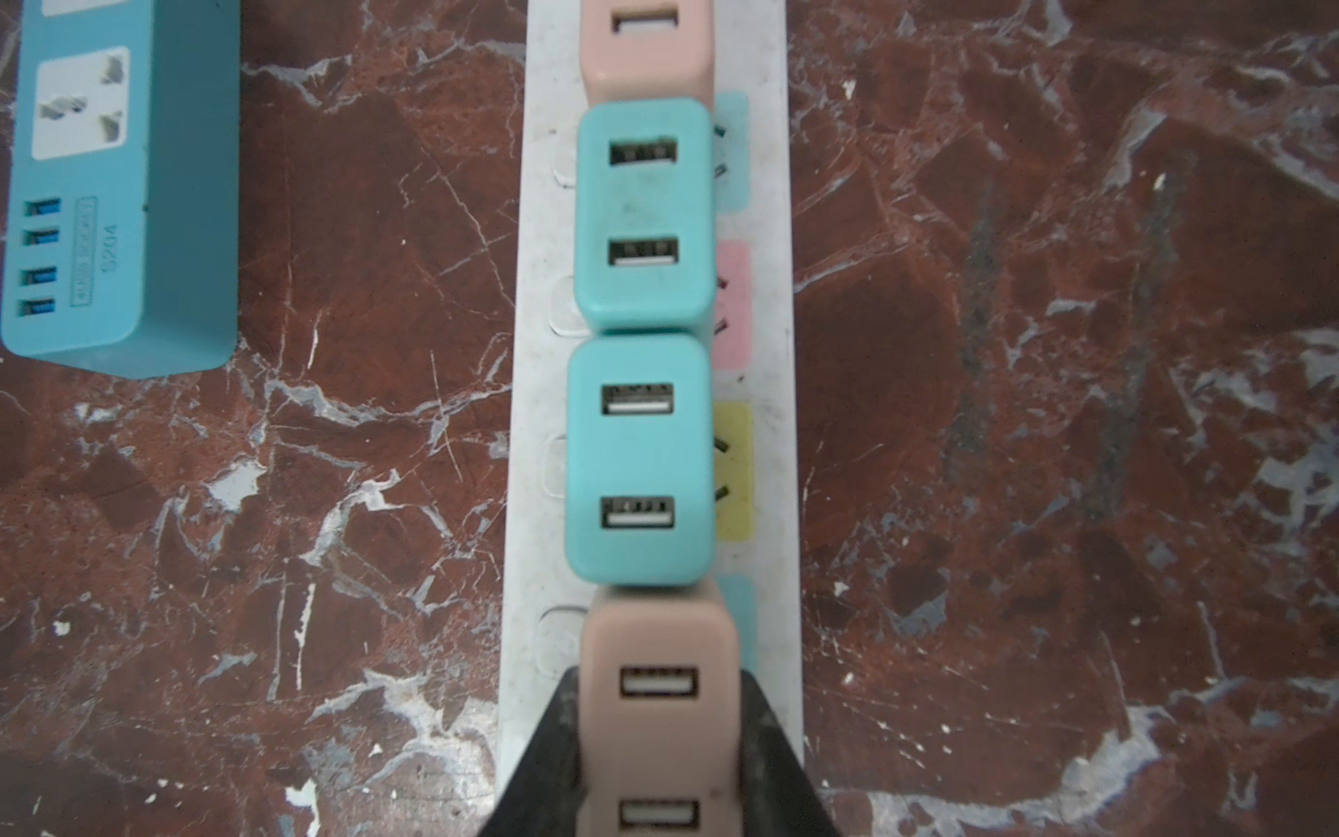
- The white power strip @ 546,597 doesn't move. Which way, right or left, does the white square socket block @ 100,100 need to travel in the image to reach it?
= right
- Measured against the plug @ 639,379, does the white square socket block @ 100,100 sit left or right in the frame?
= left
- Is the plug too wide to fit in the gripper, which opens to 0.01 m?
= Yes
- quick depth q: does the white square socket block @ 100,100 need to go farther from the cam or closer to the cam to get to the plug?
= closer
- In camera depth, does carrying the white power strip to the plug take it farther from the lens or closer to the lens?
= closer
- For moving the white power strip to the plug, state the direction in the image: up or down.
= up
